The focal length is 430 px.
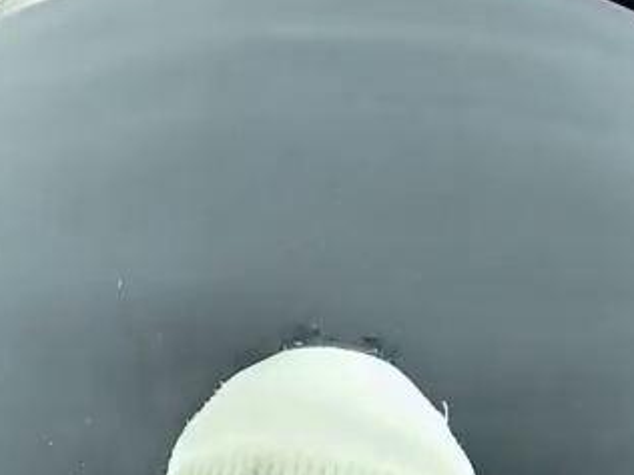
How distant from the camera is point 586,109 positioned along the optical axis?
0.225m

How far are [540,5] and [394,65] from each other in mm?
176

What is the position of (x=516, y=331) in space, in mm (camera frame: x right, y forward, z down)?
(86, 165, 38)

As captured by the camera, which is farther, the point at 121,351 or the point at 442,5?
the point at 442,5

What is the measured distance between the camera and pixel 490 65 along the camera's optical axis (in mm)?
236

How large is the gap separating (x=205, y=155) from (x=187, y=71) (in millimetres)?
70

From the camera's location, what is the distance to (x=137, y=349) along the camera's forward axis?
163 mm

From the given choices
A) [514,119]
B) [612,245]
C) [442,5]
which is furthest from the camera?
[442,5]

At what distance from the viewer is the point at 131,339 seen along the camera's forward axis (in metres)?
0.165

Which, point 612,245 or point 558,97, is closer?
point 612,245

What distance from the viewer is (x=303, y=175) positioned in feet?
0.648

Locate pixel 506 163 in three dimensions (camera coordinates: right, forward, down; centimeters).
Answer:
(9.7, 20.2, -4.1)

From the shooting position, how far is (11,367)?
0.519 feet

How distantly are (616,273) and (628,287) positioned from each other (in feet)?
0.033

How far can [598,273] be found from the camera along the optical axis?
0.177 metres

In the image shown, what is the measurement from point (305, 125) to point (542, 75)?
0.532 feet

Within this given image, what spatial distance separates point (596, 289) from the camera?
0.173m

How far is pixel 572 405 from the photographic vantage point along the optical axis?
15.0 cm

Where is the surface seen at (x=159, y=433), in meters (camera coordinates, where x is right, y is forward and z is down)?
(-0.063, 0.148, 0.077)

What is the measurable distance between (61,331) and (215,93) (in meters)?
0.148

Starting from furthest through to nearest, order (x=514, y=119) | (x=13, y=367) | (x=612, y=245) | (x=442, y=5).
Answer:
(x=442, y=5), (x=514, y=119), (x=612, y=245), (x=13, y=367)

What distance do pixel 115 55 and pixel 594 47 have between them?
0.351m

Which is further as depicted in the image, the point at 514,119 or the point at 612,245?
the point at 514,119
